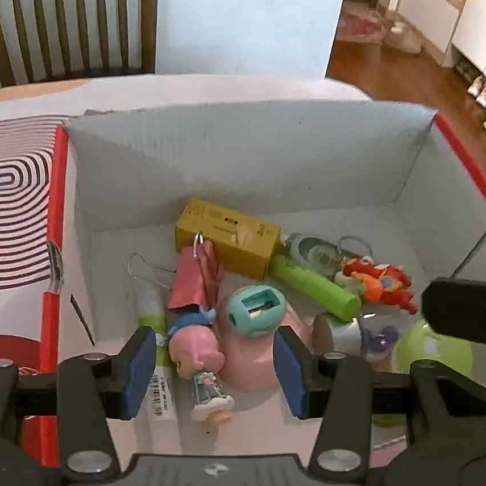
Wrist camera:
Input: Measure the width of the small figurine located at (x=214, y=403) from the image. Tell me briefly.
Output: Best guess: 2.3 cm.
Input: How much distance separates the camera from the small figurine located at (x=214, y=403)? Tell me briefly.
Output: Approximately 22.8 cm.
